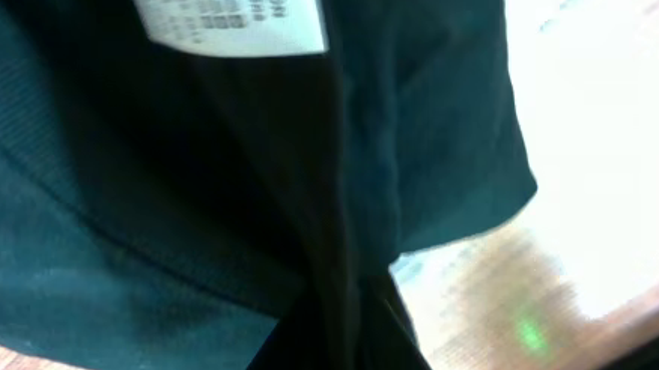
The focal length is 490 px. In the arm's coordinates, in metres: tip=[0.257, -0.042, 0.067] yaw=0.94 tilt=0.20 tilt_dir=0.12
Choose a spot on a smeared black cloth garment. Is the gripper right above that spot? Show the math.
Smeared black cloth garment: at (151, 205)
Where the gripper would land: (306, 113)
Offset right in the picture ≈ -0.048 m
Offset up in the picture ≈ -0.015 m
Picture right, in the arm's axes = (cos(yaw), sin(yaw)) = (cos(0.94), sin(0.94)) = (0.590, 0.808)
Picture up, in the arm's axes = (-sin(yaw), cos(yaw)) = (-0.808, 0.590)
Move = offset right × picture right + offset up × picture up = -0.048 × (0.590, 0.808) + (-0.015) × (-0.808, 0.590) = (-0.016, -0.048) m
Target = tip + move = (0.257, -0.042) + (-0.016, -0.048) = (0.241, -0.090) m
Distance to move = √((-0.016)² + (-0.048)²) = 0.051 m
Lined up (within 0.02 m)? 0.051 ≥ 0.02, so no
